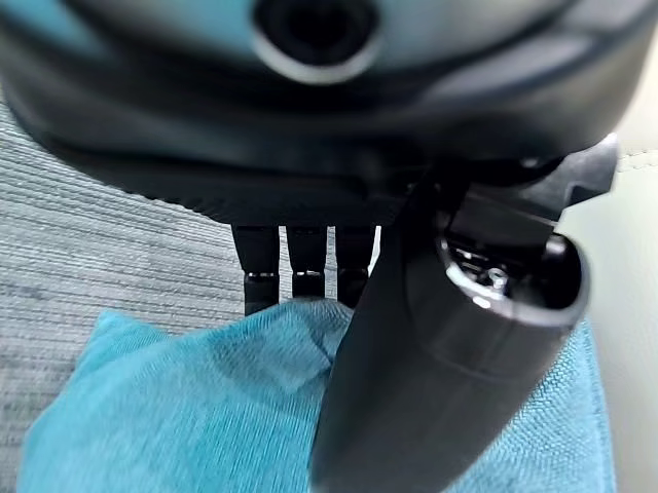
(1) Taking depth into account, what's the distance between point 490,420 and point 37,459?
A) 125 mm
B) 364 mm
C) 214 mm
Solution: A) 125 mm
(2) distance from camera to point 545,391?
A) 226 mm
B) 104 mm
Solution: B) 104 mm
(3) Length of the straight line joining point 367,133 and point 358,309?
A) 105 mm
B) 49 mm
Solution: B) 49 mm
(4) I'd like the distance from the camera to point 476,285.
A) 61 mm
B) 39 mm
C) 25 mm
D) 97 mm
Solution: A) 61 mm
